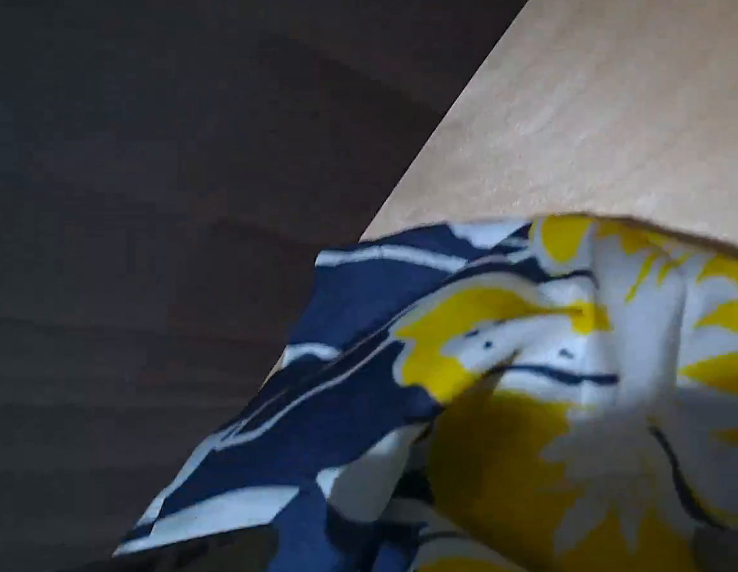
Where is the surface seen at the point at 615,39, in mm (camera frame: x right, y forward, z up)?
(74, 185, 78)

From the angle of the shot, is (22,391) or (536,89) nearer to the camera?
(536,89)

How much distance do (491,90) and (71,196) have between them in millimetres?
679

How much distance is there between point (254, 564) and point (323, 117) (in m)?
0.80

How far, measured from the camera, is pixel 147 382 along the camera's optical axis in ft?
3.36

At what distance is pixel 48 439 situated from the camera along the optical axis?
993 millimetres

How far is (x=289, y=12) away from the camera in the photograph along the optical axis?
0.74 m

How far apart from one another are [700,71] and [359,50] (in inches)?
27.49

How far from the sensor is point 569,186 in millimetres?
191

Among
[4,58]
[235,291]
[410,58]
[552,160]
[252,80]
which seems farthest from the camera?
[235,291]

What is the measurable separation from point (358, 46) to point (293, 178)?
0.658 ft

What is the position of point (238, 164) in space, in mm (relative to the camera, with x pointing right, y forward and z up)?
(-170, 847, 158)

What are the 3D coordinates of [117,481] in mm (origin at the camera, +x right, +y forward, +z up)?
(-465, 1139, -347)

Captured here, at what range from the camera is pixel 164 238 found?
866 millimetres

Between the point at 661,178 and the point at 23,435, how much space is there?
3.402ft

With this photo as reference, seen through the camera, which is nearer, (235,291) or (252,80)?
(252,80)

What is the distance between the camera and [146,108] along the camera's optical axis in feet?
2.43

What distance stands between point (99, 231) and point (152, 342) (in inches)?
8.70

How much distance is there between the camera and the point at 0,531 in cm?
106.6

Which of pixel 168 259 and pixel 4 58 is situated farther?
pixel 168 259

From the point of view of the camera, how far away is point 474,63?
90.4 centimetres

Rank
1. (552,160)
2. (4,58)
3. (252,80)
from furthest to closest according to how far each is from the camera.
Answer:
(252,80) → (4,58) → (552,160)
